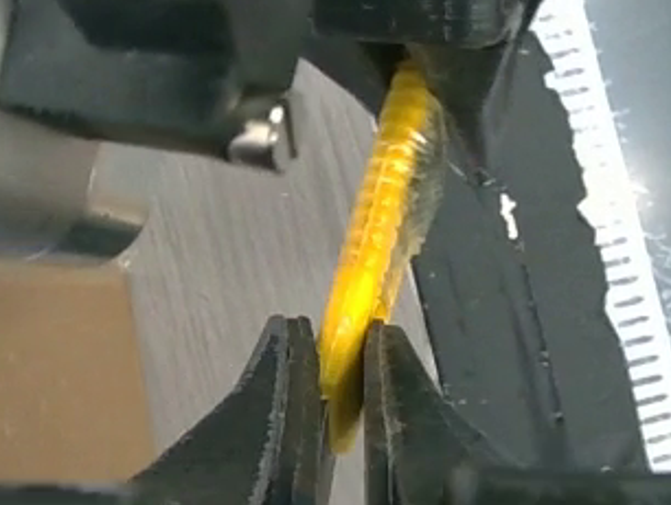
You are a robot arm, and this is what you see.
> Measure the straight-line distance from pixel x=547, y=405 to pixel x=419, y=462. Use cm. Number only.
41.0
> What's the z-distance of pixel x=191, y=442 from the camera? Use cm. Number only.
9.2
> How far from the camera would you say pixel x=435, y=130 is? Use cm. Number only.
16.6
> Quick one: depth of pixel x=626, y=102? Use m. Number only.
0.480
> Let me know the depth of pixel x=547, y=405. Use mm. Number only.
475
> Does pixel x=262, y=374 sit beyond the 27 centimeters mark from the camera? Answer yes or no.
no
